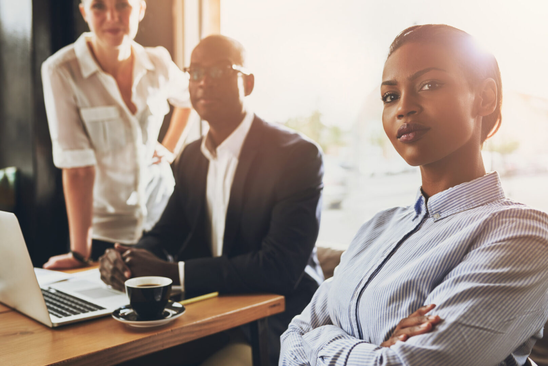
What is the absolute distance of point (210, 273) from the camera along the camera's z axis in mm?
1433

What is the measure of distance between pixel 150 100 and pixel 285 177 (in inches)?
37.7

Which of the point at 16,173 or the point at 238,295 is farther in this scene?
the point at 16,173

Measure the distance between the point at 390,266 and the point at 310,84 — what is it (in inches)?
61.8

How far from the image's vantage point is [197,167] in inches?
79.0

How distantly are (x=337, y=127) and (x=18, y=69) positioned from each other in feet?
5.31

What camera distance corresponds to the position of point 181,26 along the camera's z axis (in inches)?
95.5

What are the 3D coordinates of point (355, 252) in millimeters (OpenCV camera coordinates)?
(209, 178, 1138)

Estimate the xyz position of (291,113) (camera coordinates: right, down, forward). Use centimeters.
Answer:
(10, -39, 247)

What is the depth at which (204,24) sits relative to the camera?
248 cm

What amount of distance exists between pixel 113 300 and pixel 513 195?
59.2 inches

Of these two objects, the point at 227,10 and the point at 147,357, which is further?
the point at 227,10

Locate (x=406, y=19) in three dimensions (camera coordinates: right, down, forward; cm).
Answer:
(58, -72, 195)

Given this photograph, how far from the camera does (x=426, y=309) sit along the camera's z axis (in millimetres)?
784

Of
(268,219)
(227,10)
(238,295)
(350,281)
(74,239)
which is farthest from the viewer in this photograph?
(227,10)

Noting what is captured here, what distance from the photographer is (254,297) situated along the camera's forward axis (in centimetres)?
137

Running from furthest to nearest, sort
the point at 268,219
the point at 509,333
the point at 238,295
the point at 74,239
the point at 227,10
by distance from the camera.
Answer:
the point at 227,10, the point at 74,239, the point at 268,219, the point at 238,295, the point at 509,333

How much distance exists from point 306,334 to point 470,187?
49cm

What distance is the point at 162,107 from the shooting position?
90.2 inches

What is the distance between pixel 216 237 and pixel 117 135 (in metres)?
0.72

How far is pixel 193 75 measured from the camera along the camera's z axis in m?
1.89

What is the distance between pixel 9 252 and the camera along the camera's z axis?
1.13 m

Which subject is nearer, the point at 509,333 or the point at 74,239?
the point at 509,333
